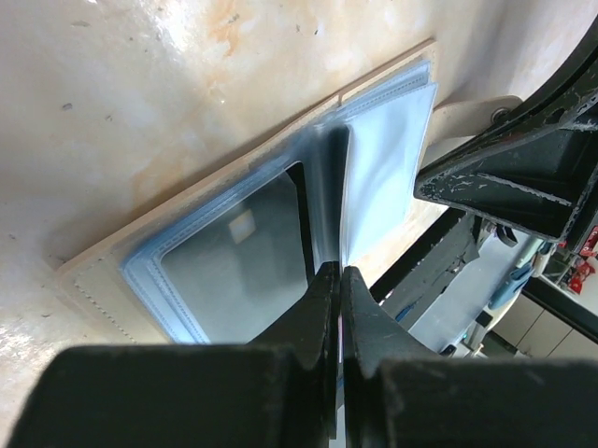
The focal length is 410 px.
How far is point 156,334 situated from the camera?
0.485 feet

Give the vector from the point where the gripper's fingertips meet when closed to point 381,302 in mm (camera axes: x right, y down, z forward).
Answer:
(50, 42, 162)

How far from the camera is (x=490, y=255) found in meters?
0.508

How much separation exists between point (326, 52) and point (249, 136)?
0.037 metres

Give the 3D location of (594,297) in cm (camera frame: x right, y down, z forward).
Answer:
(323.3, 80.4, 408.1)

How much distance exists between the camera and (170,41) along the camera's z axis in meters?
0.094

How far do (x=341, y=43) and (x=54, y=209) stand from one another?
9.5cm

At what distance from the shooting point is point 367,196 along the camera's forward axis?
0.185 metres

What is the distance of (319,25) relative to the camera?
0.393 feet

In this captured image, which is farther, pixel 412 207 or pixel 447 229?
pixel 447 229

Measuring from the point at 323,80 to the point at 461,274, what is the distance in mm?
380

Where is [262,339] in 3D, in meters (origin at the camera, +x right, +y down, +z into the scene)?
(-0.007, 0.023, 0.083)

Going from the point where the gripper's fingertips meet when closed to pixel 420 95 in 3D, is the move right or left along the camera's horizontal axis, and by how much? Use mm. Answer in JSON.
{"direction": "right", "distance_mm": 38}

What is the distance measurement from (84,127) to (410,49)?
121 millimetres

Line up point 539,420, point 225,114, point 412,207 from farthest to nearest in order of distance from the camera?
point 412,207 > point 225,114 > point 539,420

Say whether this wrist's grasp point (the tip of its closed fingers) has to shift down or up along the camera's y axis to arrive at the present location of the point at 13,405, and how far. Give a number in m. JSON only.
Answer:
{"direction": "down", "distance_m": 0.033}

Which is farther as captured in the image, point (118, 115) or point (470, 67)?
point (470, 67)

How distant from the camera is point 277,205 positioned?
0.490ft

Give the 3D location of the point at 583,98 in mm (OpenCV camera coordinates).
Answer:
(117, -52, 154)

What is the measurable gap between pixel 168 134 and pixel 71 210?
29 mm

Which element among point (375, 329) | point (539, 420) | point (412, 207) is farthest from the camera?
point (412, 207)

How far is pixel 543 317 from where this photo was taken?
3963 millimetres

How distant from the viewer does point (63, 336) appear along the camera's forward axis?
0.121 m

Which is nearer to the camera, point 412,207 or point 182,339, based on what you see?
point 182,339

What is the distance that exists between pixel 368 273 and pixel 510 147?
11.7 centimetres

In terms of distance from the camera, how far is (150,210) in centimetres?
11.7

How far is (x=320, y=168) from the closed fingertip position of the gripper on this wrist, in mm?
41
